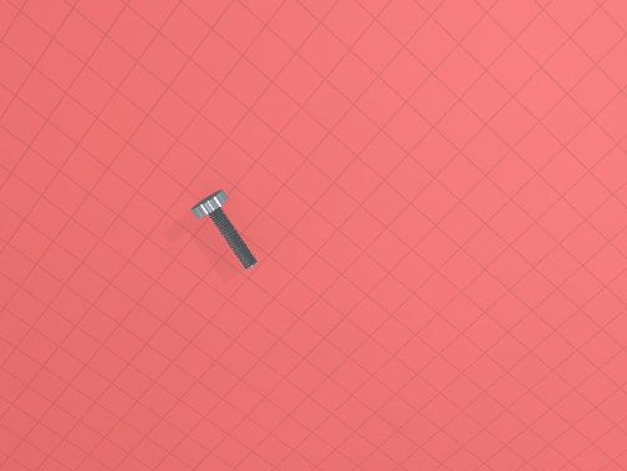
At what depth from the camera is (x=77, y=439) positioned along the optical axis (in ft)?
0.877

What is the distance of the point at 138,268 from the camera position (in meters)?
0.237

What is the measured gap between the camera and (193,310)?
0.241 metres

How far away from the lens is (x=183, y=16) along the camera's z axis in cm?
20.5

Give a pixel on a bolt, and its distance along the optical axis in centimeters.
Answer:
(224,226), 21.9 centimeters

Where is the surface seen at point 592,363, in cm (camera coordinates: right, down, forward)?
(10.1, 4.6, 22.8)

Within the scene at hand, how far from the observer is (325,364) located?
242 mm

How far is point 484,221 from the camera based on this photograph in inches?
8.47

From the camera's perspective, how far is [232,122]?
8.46 inches

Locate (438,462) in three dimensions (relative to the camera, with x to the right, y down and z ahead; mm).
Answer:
(49, 89, 251)

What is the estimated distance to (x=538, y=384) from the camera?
23.4 centimetres
